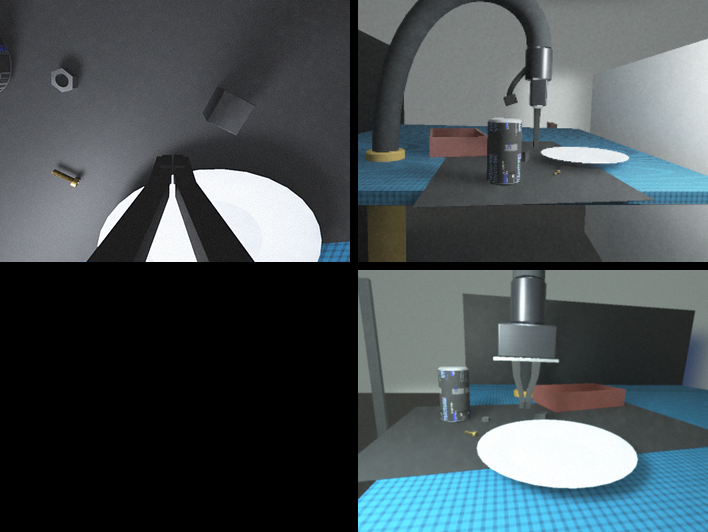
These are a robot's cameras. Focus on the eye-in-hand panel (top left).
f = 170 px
How much left-right adjustment before the fingers are lined up with the plate? Use a full sentence. Answer: For the fingers to line up with the plate, the hand should shift 8.0 centimeters to the right.
How much left-right adjustment before the fingers are lined up with the bolt? Use a full sentence. Answer: For the fingers to line up with the bolt, the hand should shift 10.3 centimeters to the left.
How much left-right adjustment before the fingers are lined up with the nut? Use a full sentence. Answer: For the fingers to line up with the nut, the hand should shift 9.1 centimeters to the left.
How much left-right adjustment before the fingers are lined up with the block? Use a full sentence. Answer: For the fingers to line up with the block, the hand should shift 3.9 centimeters to the right.
What's the image-vertical offset of the nut from the gripper's line in the wrist camera? Use a full sentence. Answer: To line the gripper up with the nut in its own frame, it must move 5.0 centimeters up.
Teleop question: on the wrist feed, do I drive up or down to aim at the bolt? Use a full sentence. Answer: Seen from the hand camera, aiming at the bolt calls for a shift down.
